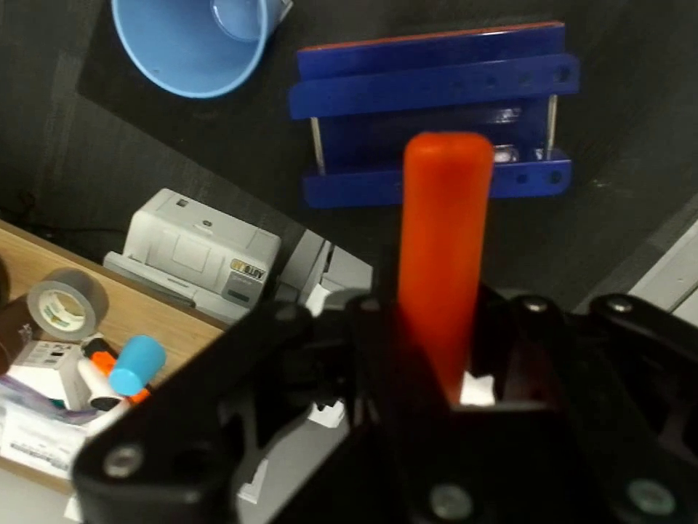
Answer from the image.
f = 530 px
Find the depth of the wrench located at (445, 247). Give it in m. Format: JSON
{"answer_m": 0.132}

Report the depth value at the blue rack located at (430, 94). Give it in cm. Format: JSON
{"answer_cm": 35.2}

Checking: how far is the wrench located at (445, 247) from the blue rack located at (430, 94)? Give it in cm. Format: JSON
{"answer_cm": 24.7}

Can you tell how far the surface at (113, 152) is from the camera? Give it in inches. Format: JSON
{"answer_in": 57.4}

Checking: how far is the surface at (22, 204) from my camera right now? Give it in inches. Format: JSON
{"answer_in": 61.5}

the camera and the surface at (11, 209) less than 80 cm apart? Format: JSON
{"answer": false}

